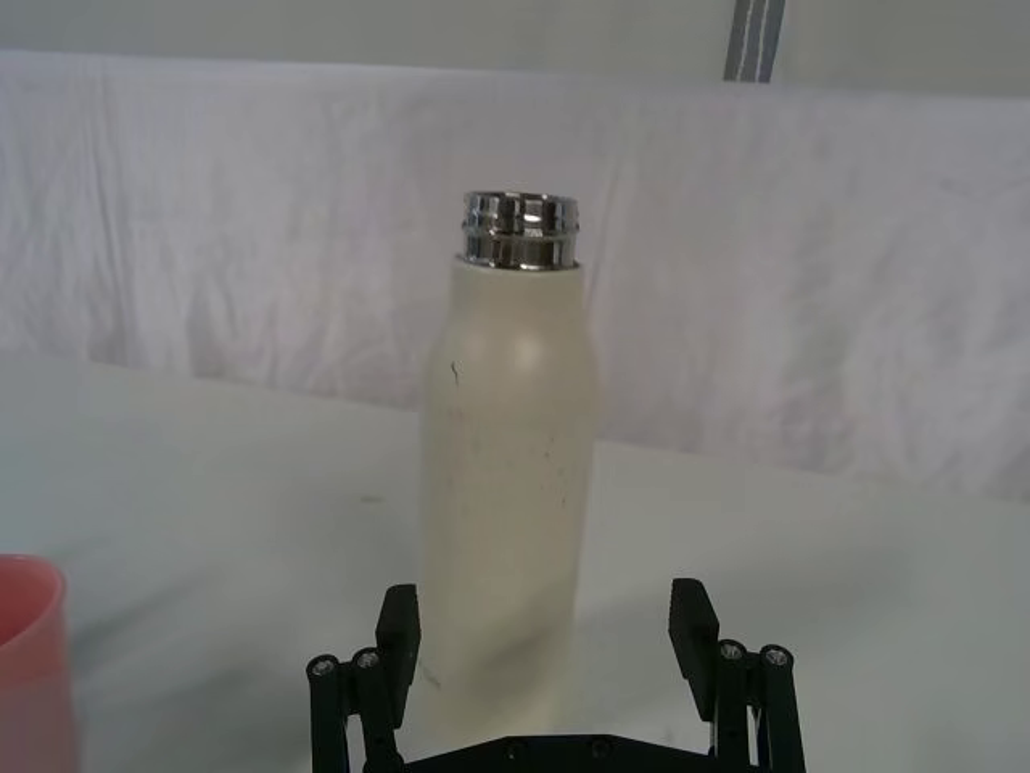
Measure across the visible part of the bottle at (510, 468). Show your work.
Real size ≈ 5.9 cm
Edges: (423, 468), (589, 469)
Size in the image = sqrt((589 - 423)^2 + (469 - 468)^2) = 166 px
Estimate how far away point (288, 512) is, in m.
0.43
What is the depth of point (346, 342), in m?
0.67
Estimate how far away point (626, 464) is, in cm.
53.6
